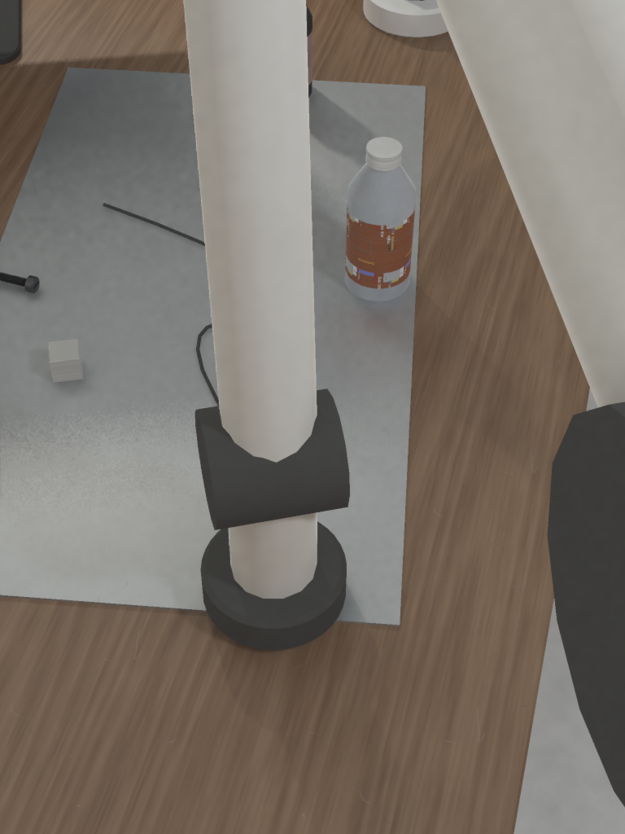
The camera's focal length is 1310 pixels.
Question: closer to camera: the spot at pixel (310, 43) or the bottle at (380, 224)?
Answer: the bottle at (380, 224)

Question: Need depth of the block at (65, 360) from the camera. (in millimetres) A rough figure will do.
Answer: ~1088 millimetres

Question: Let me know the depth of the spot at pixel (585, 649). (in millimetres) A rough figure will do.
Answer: ~249 millimetres

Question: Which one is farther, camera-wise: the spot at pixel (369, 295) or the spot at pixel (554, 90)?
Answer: the spot at pixel (369, 295)

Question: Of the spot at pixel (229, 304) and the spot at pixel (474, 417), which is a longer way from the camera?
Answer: the spot at pixel (474, 417)

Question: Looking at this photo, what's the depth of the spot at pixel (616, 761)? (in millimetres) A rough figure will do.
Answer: ~242 millimetres

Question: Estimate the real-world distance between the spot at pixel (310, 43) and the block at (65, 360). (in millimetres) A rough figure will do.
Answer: ~477 millimetres

